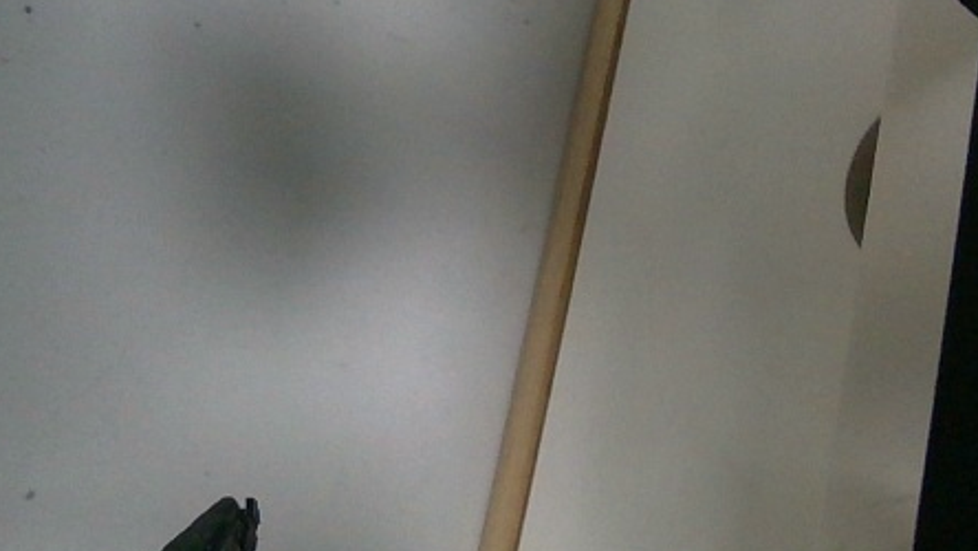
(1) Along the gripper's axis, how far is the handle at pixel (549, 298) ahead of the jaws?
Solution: 6.0 in
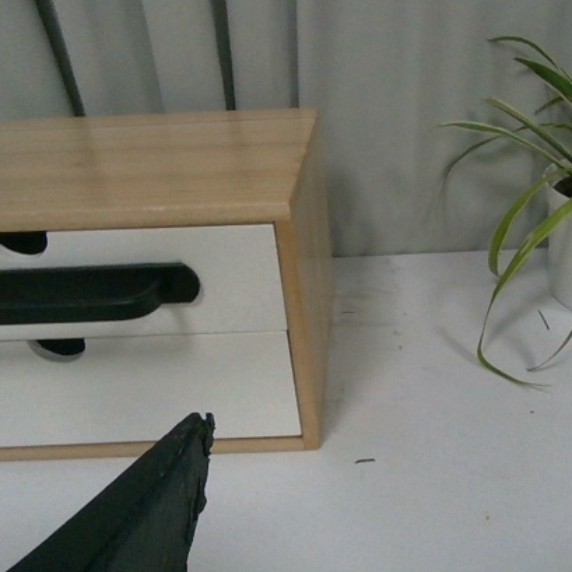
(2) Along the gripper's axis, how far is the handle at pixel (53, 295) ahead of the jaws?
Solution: 8.7 in
